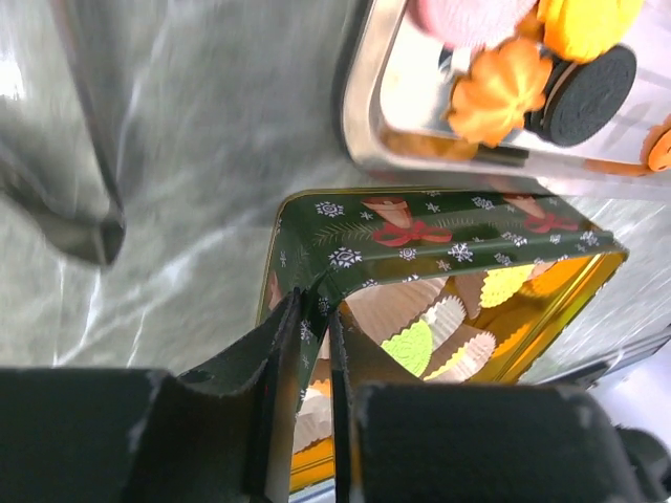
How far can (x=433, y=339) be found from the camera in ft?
0.683

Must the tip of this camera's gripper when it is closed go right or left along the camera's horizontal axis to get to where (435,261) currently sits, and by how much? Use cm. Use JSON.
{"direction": "right", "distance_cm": 4.2}

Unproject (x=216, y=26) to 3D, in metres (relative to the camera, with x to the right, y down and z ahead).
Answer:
(-0.033, -0.064, 0.114)

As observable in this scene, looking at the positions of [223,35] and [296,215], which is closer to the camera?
[223,35]

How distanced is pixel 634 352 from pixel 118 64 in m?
0.791

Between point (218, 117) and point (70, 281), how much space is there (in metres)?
0.081

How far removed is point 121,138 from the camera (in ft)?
0.402

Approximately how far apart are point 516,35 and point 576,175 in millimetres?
102

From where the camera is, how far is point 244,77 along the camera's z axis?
0.126m

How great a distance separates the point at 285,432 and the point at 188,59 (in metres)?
0.105

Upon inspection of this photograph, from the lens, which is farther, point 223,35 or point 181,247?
point 181,247

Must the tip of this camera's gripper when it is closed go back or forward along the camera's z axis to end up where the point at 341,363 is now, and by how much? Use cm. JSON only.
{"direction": "back", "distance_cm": 6.4}

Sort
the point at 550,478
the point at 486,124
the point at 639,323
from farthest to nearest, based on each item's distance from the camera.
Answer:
1. the point at 639,323
2. the point at 486,124
3. the point at 550,478

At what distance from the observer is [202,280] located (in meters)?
0.173

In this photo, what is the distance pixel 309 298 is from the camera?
0.454 feet

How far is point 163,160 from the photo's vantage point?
0.132m

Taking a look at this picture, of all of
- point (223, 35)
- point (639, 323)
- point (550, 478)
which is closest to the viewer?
point (550, 478)

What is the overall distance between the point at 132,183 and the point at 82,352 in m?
0.085

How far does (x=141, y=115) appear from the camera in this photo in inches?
4.76

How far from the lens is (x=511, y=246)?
16.1 centimetres

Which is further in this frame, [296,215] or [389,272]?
[296,215]

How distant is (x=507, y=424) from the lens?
3.1 centimetres

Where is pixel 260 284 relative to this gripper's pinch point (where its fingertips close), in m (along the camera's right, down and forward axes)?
(-0.028, -0.004, 0.040)

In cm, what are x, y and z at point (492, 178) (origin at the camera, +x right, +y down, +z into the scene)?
(7.4, -3.5, 19.0)

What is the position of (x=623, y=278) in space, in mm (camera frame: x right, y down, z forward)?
(281, 23, 394)

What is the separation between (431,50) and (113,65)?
4.08 inches

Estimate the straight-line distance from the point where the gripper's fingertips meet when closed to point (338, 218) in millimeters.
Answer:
32
